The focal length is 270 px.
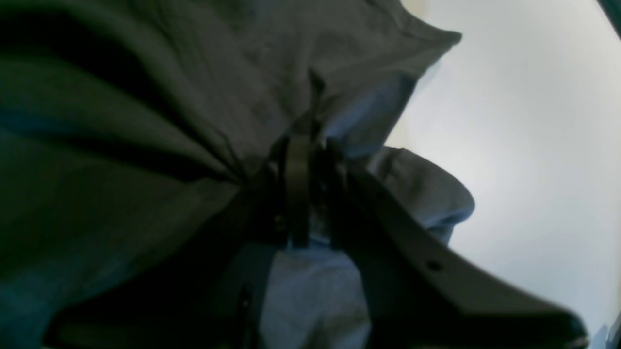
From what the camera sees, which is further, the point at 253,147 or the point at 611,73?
the point at 611,73

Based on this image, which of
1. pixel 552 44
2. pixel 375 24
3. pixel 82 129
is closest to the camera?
pixel 82 129

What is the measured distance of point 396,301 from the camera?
0.209 feet

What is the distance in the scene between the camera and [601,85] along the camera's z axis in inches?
12.44

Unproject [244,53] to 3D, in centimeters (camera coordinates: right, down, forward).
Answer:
(-3.2, -5.8, 12.7)

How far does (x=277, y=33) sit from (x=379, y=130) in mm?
72

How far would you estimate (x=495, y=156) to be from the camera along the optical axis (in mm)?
214

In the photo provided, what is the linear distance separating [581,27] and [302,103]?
1.283 feet

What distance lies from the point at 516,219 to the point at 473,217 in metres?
0.055

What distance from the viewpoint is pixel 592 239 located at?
274 mm

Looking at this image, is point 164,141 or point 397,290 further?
point 164,141

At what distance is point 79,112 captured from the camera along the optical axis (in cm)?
9.3

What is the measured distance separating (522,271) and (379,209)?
225mm

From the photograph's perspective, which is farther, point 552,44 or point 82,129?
point 552,44

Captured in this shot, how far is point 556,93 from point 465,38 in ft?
0.459

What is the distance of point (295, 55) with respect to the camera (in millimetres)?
135

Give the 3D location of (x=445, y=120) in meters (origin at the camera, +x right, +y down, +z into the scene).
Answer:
(0.097, -0.039, 0.192)

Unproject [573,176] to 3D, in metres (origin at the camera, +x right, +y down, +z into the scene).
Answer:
(0.267, 0.002, 0.267)

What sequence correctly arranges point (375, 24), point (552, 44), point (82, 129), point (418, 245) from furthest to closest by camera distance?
1. point (552, 44)
2. point (375, 24)
3. point (82, 129)
4. point (418, 245)

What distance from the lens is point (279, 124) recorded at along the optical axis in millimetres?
126

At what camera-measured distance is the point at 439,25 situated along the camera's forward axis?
7.76 inches

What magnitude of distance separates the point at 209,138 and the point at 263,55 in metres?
0.051

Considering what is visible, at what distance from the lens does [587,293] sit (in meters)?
0.262
